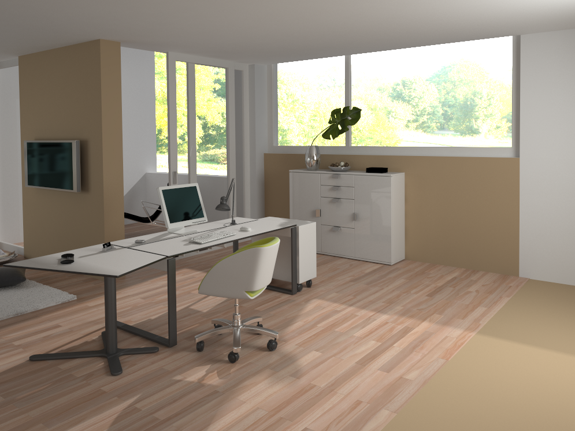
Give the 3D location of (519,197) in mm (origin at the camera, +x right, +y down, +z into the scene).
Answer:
(2523, -194, 5552)

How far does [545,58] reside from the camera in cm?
517

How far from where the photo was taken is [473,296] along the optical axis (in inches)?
198

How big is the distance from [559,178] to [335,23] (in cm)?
284

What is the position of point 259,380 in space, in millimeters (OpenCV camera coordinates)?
(-178, 1051, 3430)

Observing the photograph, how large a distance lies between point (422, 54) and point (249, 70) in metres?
2.58

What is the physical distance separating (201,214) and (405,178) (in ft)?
9.05

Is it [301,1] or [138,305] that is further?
[138,305]

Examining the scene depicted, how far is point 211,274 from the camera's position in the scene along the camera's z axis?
375 cm

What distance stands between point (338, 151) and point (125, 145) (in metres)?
4.15

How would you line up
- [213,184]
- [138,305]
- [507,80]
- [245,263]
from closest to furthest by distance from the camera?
[245,263] → [138,305] → [507,80] → [213,184]

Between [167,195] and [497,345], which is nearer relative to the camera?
[497,345]

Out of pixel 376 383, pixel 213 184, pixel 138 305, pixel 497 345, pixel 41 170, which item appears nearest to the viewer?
pixel 376 383

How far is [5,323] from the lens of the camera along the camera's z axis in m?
4.48

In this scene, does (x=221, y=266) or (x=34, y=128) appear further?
(x=34, y=128)

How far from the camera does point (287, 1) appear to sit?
12.5ft

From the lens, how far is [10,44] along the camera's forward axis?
552 cm

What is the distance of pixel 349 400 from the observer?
318cm

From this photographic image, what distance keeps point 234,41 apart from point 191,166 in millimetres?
1843

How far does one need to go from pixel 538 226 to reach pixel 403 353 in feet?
8.67

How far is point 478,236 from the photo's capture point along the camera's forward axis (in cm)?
588

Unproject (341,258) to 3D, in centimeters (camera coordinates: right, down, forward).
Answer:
(68, 54, 658)

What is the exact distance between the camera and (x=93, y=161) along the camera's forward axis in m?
5.58
